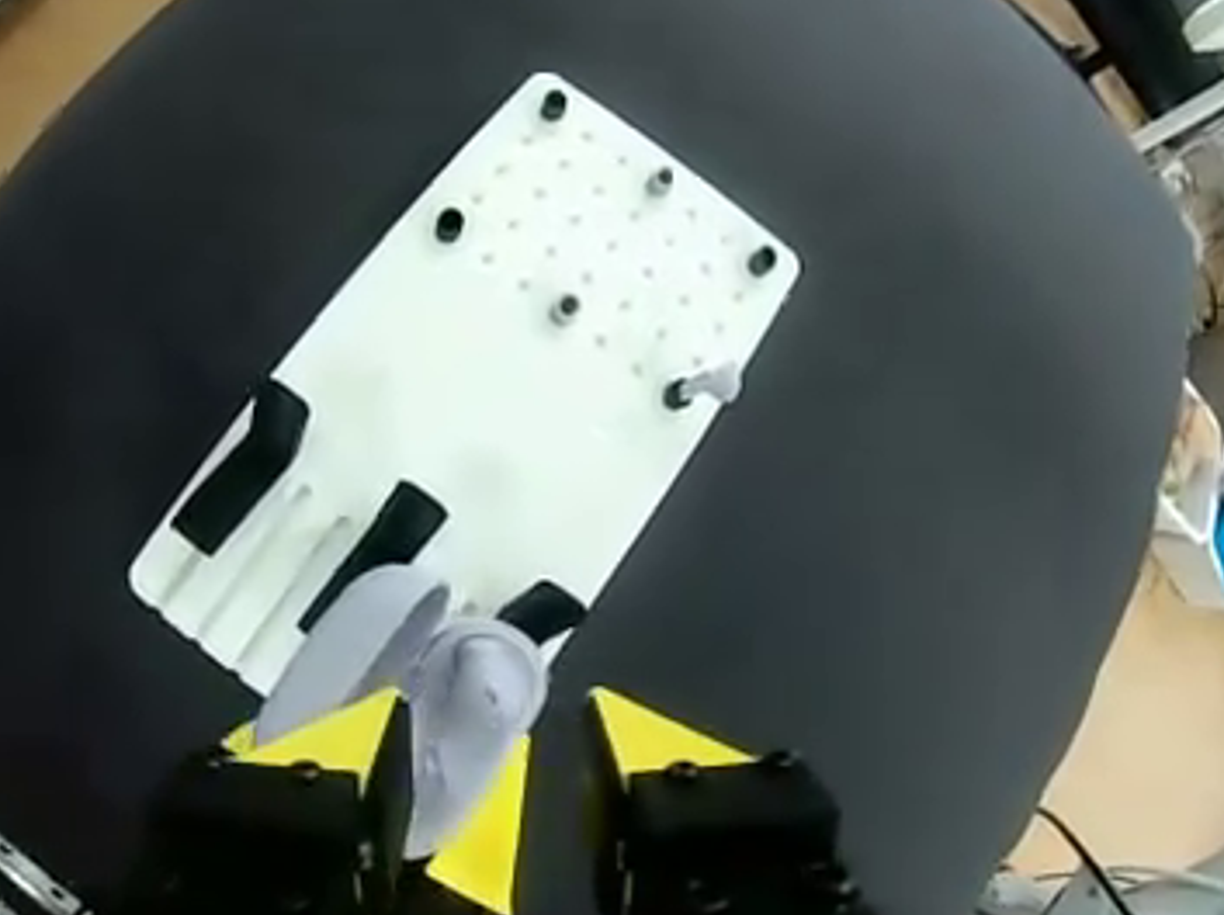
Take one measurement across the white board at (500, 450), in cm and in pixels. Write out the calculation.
True span ≈ 15.8 cm
Edge pixels: (324, 312), (627, 550)
Span in pixels = sqrt((627 - 324)^2 + (550 - 312)^2) = 385 px
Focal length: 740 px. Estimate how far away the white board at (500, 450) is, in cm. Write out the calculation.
Distance = focal length * true span / span in pixels = 740 * 15.8 / 385 = 30.4 cm
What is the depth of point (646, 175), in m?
0.323
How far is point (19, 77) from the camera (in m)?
1.003
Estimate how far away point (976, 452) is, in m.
0.342
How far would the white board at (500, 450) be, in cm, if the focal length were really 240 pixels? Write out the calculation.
Distance = focal length * true span / span in pixels = 240 * 15.8 / 385 = 9.8 cm
